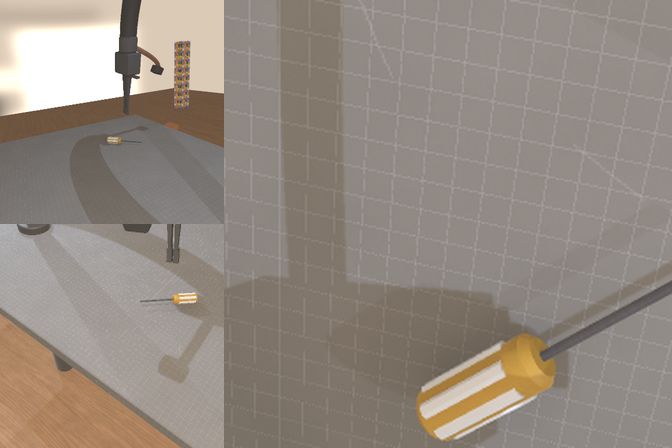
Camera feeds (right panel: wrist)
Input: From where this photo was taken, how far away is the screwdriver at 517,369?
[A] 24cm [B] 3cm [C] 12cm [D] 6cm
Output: A
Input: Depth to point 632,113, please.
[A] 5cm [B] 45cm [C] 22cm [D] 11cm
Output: C
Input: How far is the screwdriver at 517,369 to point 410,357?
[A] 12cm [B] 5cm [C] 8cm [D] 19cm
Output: B
